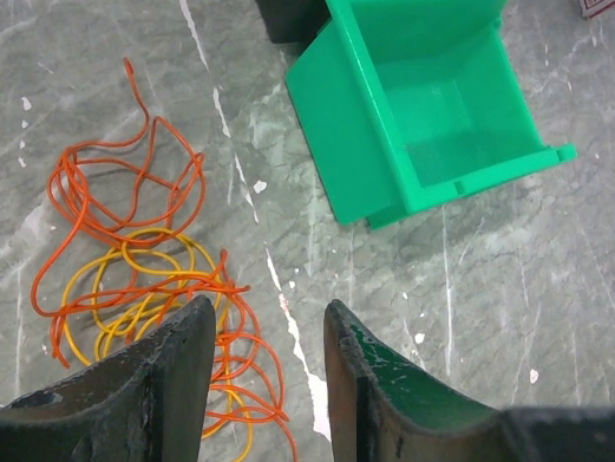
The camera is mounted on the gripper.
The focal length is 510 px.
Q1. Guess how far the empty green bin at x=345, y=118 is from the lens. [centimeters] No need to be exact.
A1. 28 centimeters

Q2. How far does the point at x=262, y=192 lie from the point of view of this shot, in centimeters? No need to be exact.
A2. 30 centimeters

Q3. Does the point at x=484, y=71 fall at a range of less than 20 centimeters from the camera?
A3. No

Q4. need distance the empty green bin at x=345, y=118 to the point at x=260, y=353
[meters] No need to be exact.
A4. 0.14 meters

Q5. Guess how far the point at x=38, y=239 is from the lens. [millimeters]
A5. 239 millimeters

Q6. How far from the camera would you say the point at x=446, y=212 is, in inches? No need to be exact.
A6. 14 inches

